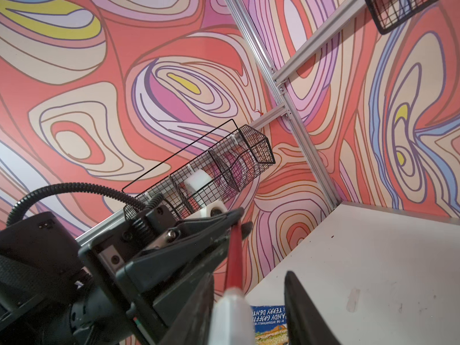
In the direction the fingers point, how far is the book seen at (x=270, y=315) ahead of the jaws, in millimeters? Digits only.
184
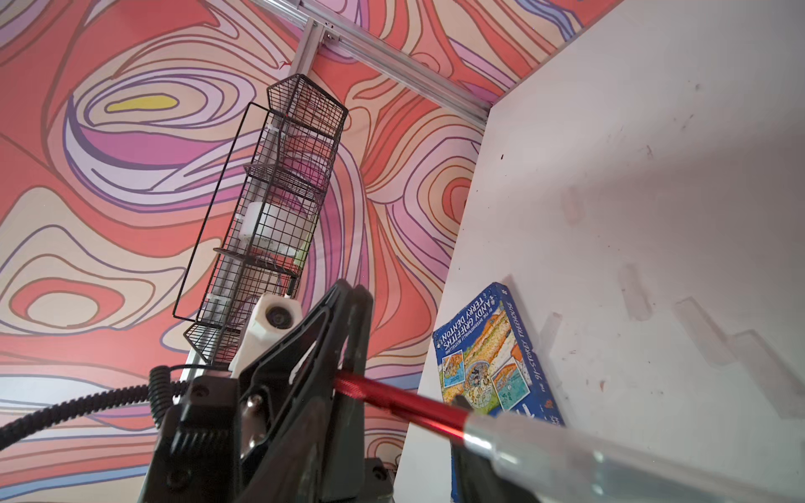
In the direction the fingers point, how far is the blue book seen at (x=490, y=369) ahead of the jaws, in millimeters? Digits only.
173
